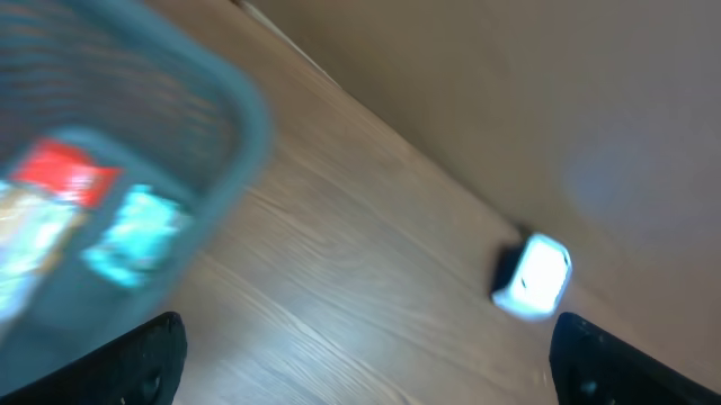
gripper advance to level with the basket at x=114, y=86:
12.3 inches
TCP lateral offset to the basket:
9.9 inches to the left
